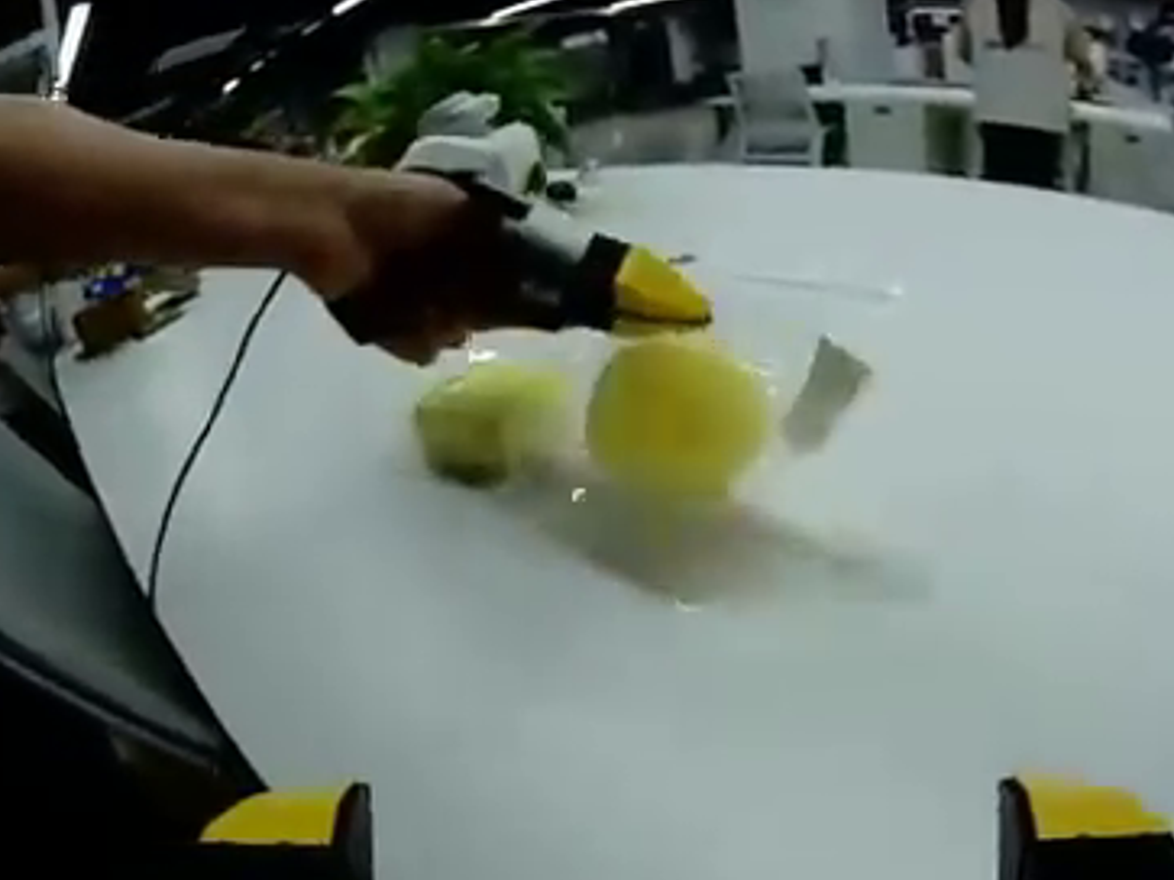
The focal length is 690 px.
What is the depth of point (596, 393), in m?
0.334
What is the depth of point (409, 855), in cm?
20.9
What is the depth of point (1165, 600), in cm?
25.2
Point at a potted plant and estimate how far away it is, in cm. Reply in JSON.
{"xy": [506, 66], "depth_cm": 82.6}
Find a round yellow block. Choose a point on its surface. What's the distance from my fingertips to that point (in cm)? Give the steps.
Where the fingertips would meet: pixel (738, 770), depth: about 12.8 cm
Round yellow block: pixel (680, 412), depth: about 31.5 cm
Ahead = object depth - fingertip depth = 31.5 - 12.8 = 18.7 cm
Right of the fingertips: about -1.2 cm
Down from the fingertips: about -9.2 cm
Straight-line distance = sqrt(ahead^2 + right^2 + down^2) = sqrt(18.7^2 + (-1.2)^2 + (-9.2)^2) = 20.9 cm
